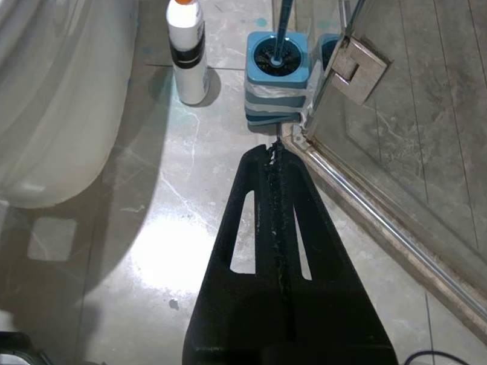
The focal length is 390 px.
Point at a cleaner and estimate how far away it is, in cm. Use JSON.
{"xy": [183, 12], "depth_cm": 57.0}
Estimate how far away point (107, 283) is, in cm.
66.5
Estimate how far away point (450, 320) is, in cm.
65.7
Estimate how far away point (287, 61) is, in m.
0.619
